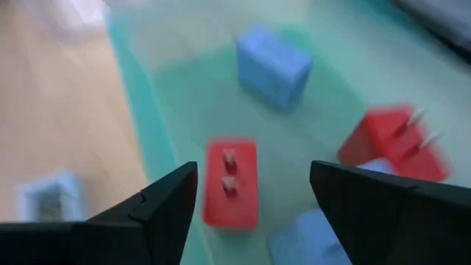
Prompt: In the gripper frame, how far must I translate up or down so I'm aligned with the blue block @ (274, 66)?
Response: Up 3.9 centimetres

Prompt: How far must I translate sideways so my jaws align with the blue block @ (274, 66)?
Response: Right 1.8 centimetres

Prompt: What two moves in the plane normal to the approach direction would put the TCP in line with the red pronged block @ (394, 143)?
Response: Right 7.7 centimetres, up 0.4 centimetres

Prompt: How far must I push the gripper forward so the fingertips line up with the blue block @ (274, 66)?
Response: About 8.7 centimetres

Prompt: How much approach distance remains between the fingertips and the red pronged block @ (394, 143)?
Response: About 2.4 centimetres

